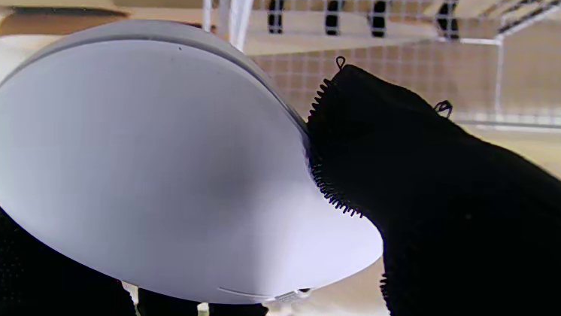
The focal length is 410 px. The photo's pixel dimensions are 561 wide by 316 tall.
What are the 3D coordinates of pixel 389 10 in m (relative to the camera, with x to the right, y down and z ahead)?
(0.130, -0.178, 0.550)

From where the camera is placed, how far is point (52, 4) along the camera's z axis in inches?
20.75

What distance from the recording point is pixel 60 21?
1.839 feet

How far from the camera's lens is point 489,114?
0.574 metres

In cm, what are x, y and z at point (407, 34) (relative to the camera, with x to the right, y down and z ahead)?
(15.6, -15.4, 56.8)

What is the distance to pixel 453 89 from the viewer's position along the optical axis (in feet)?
1.881

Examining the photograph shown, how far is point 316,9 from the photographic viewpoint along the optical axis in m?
0.555

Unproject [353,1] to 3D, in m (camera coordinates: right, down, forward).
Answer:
(0.085, -0.186, 0.538)

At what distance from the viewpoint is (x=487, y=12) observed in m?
0.553

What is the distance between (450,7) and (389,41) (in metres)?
0.073

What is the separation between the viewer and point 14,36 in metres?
0.554

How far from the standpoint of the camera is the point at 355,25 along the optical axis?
1.867 feet

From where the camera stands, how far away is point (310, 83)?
1.891 ft
